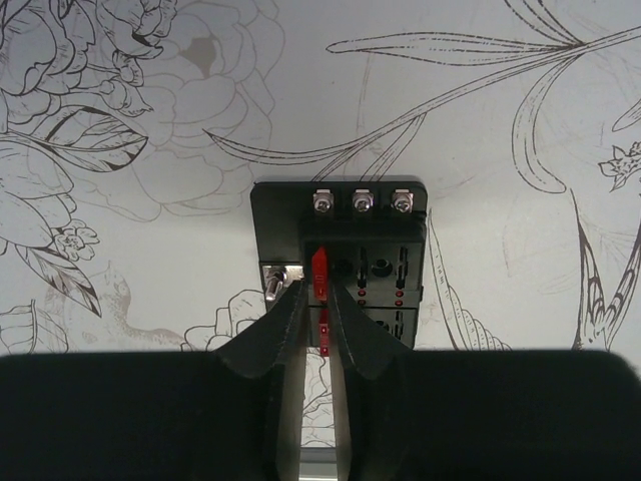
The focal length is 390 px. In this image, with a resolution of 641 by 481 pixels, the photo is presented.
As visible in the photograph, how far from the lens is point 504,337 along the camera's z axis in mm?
188

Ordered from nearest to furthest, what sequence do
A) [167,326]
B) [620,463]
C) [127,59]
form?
1. [620,463]
2. [127,59]
3. [167,326]

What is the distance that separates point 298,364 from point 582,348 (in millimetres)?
162

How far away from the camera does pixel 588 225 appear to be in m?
0.156

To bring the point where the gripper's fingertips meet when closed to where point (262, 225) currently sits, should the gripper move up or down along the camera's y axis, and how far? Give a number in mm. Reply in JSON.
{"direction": "up", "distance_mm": 25}

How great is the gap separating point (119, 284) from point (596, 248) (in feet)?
0.716

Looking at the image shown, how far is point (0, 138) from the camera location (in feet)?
0.535

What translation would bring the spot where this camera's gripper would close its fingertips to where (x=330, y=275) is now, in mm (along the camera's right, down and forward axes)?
(10, -5, 6)

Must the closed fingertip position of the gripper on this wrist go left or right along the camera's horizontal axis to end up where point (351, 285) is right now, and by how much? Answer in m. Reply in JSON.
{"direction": "right", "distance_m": 0.018}

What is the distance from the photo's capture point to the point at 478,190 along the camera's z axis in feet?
0.504

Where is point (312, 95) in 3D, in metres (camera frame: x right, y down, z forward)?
(-0.003, -0.053, 0.143)

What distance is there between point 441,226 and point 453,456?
14.2 cm

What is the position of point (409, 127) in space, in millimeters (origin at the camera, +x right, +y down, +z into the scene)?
(33, -42, 145)

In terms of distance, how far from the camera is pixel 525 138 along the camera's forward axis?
142 millimetres

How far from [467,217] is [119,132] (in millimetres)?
145

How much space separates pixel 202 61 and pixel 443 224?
11.2 cm

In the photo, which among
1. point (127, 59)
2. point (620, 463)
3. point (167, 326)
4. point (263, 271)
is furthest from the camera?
point (167, 326)

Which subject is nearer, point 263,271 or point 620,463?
point 620,463

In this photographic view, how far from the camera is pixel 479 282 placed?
6.85 inches

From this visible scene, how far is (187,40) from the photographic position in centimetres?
13.7

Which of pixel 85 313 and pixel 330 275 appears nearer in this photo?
pixel 330 275

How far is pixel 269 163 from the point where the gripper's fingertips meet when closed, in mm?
52

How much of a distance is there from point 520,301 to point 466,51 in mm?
110

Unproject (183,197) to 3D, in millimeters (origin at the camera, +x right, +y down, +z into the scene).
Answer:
(-59, -19, 168)

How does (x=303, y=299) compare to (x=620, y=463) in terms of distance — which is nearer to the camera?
(x=620, y=463)

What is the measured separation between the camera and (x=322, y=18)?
0.427ft

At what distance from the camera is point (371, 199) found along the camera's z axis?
15.2cm
